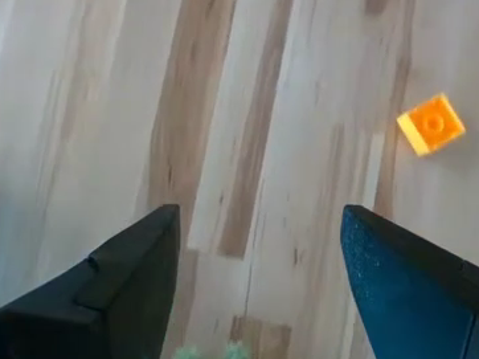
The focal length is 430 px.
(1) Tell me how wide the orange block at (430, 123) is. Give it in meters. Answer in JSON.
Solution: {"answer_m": 0.038}
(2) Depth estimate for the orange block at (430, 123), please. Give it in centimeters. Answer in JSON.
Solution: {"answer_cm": 31.5}
